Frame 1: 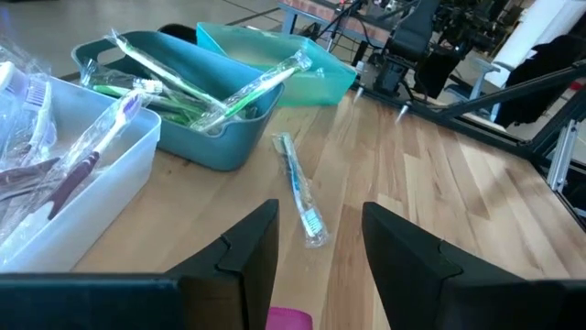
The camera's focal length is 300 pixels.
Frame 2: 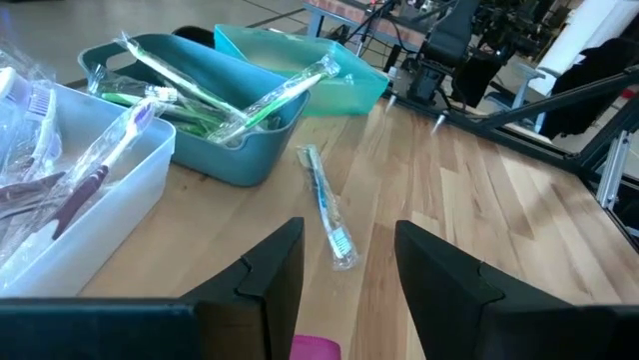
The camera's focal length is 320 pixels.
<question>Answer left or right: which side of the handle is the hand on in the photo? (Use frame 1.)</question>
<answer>right</answer>
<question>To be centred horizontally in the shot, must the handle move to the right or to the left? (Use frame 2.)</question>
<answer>right</answer>
